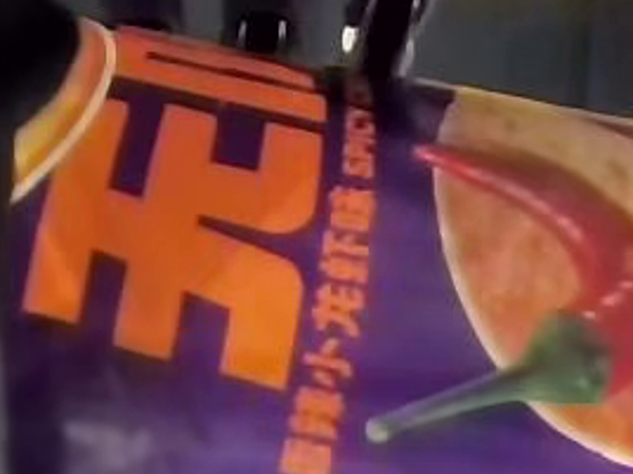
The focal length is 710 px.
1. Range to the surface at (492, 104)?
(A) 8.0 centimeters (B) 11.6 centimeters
(B)
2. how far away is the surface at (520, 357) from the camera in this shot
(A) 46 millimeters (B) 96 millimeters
(B)
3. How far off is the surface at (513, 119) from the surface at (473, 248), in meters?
0.026 meters
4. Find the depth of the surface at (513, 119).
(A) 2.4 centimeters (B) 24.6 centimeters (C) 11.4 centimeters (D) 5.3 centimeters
(C)
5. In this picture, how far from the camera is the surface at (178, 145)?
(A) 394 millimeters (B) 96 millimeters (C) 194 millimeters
(B)
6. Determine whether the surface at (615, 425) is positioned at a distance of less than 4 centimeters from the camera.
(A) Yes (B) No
(B)
